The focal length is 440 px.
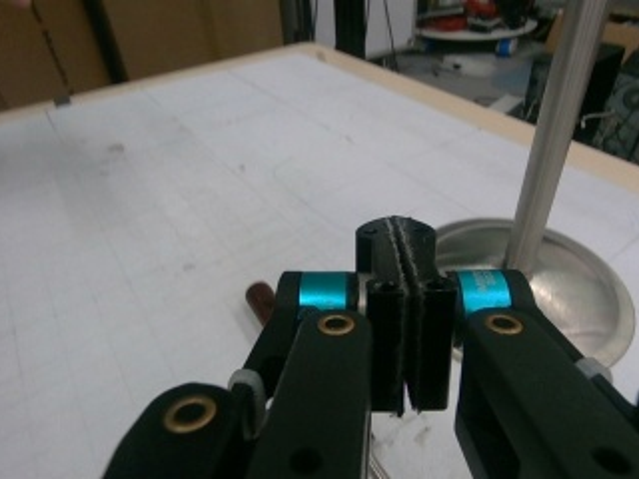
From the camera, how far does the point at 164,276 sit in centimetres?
31.9

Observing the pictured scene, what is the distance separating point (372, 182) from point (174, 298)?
19.9 centimetres

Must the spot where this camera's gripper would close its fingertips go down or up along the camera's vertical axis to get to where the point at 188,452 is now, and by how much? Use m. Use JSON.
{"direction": "down", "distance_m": 0.018}

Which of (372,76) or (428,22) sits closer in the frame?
(372,76)

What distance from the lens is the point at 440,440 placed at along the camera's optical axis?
20.9cm

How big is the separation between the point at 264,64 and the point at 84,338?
1.769ft

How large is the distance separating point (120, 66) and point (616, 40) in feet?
7.36

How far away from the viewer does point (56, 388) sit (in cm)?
25.1

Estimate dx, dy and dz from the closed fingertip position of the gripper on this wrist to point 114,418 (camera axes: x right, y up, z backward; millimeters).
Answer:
(-123, -87, -122)

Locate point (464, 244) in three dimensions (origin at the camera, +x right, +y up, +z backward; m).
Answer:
(0.107, -0.004, -0.315)

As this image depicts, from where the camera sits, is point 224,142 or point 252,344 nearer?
point 252,344

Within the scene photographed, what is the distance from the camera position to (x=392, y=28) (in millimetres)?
2507

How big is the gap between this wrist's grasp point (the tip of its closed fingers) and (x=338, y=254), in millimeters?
211

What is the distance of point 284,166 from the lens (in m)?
0.43

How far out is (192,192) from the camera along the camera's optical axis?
405 mm

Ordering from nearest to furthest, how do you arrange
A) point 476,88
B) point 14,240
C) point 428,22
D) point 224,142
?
1. point 14,240
2. point 224,142
3. point 476,88
4. point 428,22

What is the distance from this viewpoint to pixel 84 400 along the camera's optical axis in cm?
24.4

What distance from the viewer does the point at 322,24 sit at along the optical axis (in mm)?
1718

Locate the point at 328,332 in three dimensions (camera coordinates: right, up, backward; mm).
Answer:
(2, -15, -68)

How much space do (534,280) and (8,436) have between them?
1.021 feet

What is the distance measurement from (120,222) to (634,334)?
1.258 ft

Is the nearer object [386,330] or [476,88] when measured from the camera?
[386,330]

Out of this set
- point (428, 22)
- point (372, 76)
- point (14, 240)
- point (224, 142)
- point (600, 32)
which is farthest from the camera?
point (428, 22)

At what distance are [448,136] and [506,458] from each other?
0.44 metres

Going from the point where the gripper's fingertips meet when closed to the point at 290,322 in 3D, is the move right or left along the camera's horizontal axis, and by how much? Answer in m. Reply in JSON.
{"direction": "left", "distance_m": 0.021}

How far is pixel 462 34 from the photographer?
8.383ft

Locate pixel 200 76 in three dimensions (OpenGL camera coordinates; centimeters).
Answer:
(-17.8, 24.5, -66.4)
